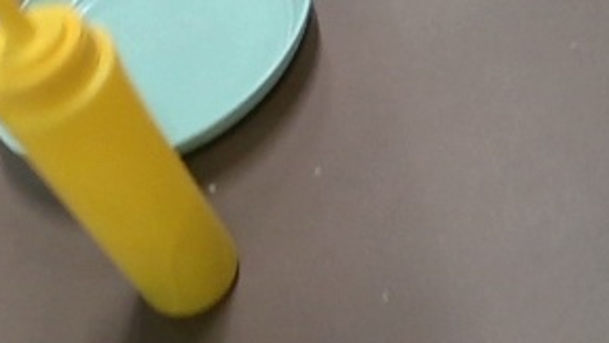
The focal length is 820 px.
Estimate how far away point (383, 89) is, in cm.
39.9
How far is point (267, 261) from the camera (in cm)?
36.2
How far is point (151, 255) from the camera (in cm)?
31.3
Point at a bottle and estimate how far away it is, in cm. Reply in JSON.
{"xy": [66, 98], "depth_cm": 25.7}
